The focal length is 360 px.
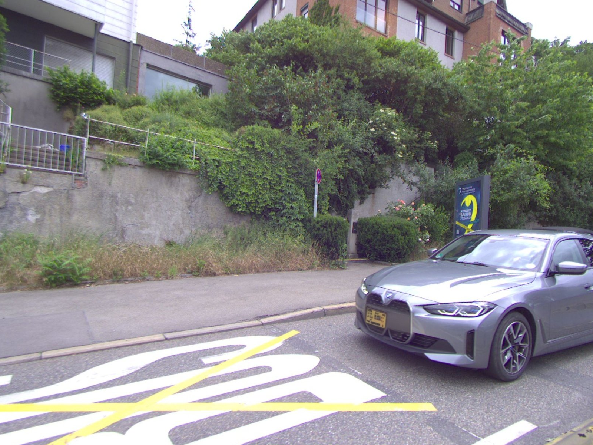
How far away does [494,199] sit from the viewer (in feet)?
42.7

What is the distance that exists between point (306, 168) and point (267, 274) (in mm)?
4178

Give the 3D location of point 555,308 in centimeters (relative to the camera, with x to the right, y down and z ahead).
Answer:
(281, 91, 411)

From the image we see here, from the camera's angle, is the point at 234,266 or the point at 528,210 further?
the point at 528,210

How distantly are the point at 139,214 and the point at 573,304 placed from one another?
874cm

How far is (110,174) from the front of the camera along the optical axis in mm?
8797

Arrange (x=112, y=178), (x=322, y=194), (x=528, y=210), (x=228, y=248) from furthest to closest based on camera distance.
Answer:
1. (x=528, y=210)
2. (x=322, y=194)
3. (x=228, y=248)
4. (x=112, y=178)

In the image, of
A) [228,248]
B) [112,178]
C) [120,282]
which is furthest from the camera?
[228,248]

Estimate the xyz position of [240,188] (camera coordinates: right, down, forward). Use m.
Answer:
(-1.63, -0.94, 10.46)

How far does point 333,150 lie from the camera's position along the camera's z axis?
12012mm

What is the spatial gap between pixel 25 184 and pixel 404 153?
12.2 meters

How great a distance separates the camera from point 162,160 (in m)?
9.26

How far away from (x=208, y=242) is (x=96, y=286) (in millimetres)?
2731

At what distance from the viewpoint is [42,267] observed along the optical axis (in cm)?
632

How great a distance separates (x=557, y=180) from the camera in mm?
15591

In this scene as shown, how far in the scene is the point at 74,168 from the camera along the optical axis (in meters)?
9.91

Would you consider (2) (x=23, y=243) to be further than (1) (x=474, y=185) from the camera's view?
No

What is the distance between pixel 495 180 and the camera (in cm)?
1296

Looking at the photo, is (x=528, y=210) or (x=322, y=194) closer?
(x=322, y=194)

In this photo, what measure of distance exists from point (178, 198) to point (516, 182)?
10.7m

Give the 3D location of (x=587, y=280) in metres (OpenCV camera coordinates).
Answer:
(3.53, 0.67, 4.59)

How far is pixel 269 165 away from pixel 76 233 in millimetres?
5529

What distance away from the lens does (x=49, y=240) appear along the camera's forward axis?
775 centimetres
